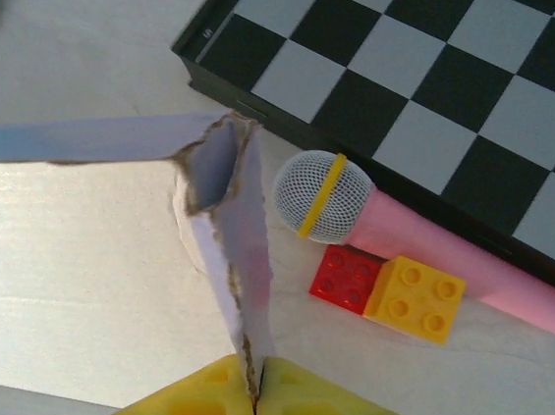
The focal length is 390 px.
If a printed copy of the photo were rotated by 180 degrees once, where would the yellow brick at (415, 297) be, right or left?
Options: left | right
left
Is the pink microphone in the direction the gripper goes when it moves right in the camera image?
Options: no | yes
yes
